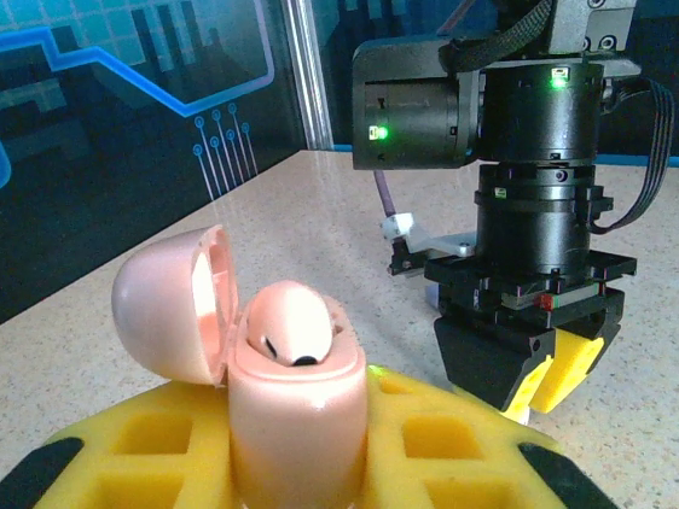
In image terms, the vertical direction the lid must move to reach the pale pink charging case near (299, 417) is down.
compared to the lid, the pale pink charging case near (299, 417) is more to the right in this shot.
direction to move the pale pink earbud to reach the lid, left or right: left
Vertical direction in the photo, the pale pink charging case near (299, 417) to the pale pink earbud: up.
